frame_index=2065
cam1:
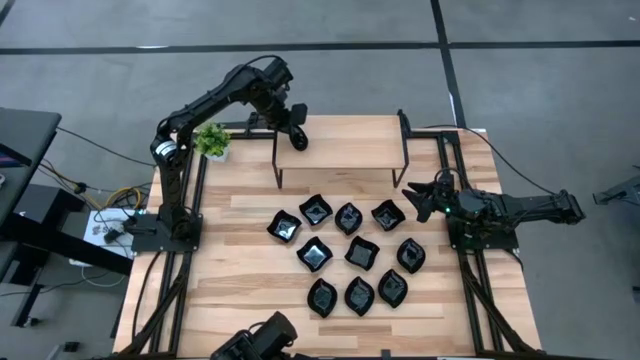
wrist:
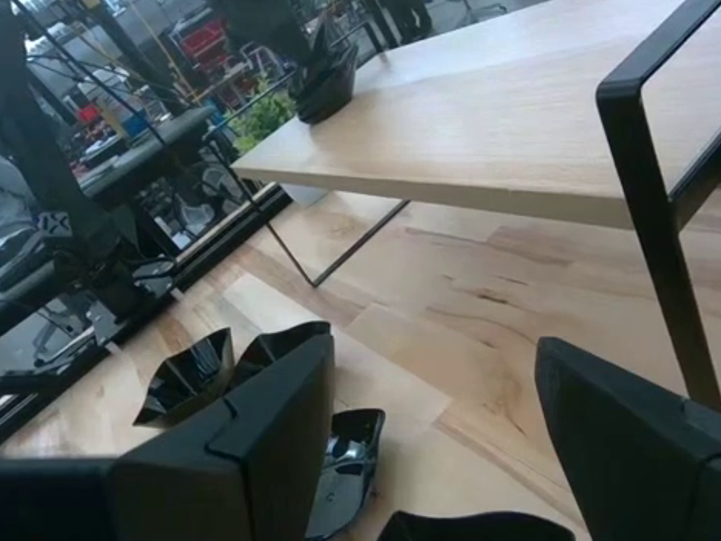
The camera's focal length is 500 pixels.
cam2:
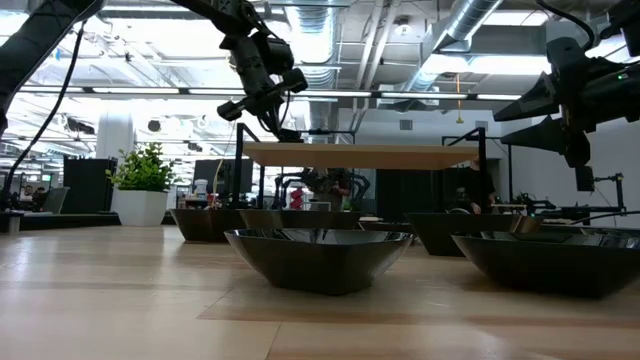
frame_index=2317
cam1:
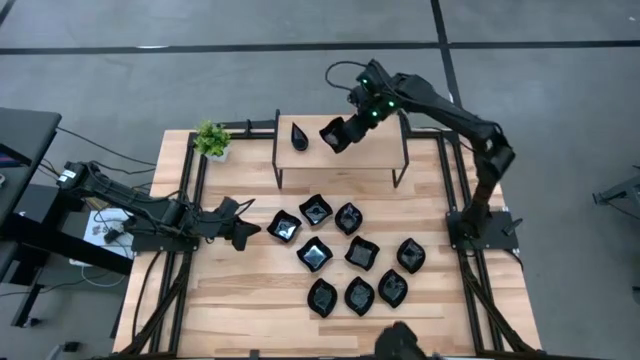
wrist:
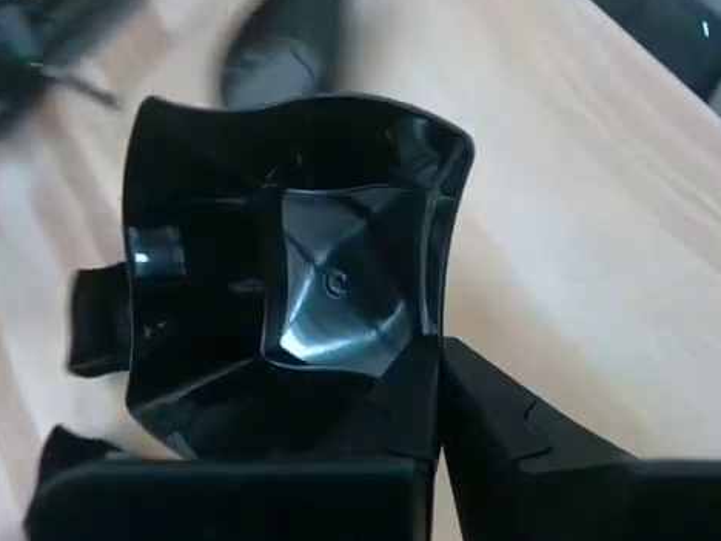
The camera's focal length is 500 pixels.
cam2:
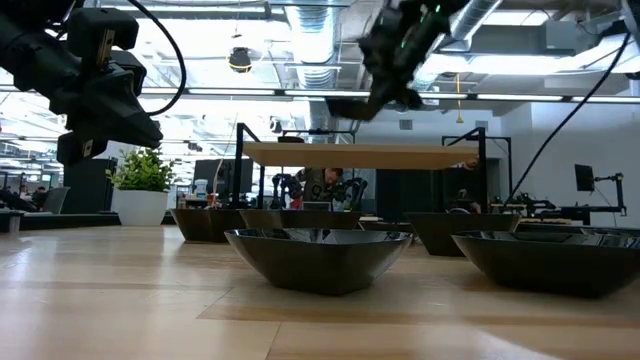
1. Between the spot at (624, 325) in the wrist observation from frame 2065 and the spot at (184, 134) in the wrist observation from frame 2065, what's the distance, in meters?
about 1.094 m
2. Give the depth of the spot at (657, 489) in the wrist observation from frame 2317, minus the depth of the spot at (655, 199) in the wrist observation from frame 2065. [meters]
-0.084 m
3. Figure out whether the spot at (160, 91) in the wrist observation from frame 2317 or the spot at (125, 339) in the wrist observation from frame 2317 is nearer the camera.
the spot at (125, 339) in the wrist observation from frame 2317
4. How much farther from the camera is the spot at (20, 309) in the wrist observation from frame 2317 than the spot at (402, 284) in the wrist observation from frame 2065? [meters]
0.082 m
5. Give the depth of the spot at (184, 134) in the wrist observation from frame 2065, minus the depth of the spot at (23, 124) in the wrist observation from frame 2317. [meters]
0.599 m
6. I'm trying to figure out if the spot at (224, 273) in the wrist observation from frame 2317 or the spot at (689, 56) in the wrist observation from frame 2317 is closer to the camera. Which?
the spot at (224, 273) in the wrist observation from frame 2317
